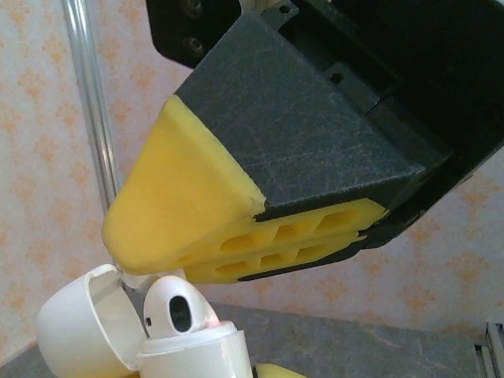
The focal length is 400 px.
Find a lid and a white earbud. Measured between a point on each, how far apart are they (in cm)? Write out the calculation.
Lid: pixel (90, 330), depth ≈ 6.9 cm
White earbud: pixel (177, 309), depth ≈ 7.3 cm
Gap in the image plane ≈ 1.5 cm
Depth gap = 7.3 − 6.9 = 0.4 cm
Straight-line distance = √(gap in the image plane² + depth gap²) = √(1.5² + 0.4²) = 1.6 cm
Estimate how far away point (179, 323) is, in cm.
7.2
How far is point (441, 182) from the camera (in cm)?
9.8
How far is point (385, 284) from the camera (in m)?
0.696
